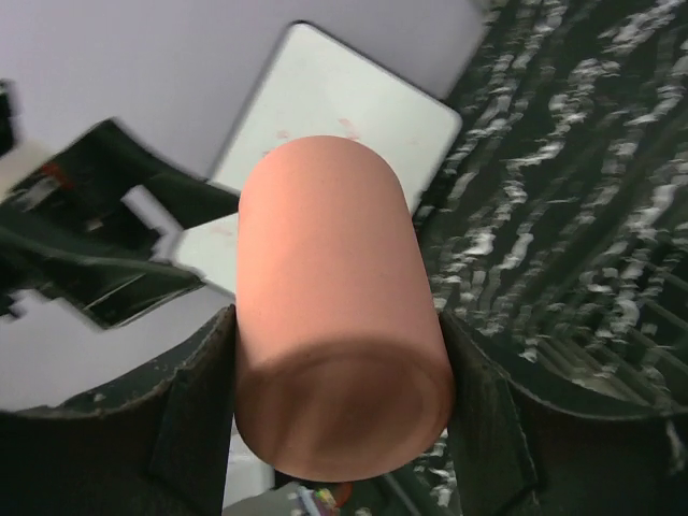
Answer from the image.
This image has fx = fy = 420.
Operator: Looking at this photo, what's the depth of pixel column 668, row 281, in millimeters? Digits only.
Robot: 406
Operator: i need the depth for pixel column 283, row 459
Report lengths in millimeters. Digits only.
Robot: 117
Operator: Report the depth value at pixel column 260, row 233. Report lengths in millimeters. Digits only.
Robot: 137
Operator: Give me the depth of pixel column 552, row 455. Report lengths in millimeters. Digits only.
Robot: 62
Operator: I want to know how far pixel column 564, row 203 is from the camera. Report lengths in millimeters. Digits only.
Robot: 502
